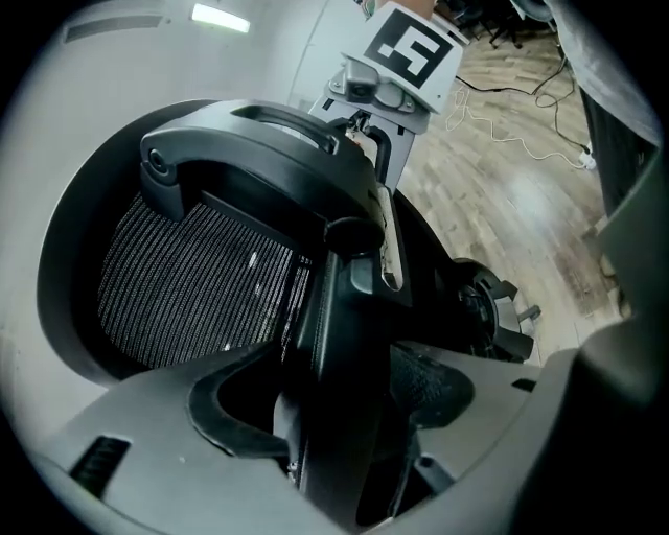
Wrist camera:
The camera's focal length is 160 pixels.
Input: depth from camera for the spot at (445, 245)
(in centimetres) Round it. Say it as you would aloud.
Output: One hundred thirty-five centimetres
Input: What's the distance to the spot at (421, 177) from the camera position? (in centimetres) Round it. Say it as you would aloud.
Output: One hundred eighty-nine centimetres
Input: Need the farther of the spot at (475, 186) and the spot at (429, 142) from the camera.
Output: The spot at (429, 142)
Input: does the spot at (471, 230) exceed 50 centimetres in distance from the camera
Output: Yep
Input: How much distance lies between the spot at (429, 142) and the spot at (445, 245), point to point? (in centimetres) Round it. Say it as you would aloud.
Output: One hundred seventy-eight centimetres
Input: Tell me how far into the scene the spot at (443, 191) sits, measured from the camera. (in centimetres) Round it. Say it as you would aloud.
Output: One hundred forty-nine centimetres
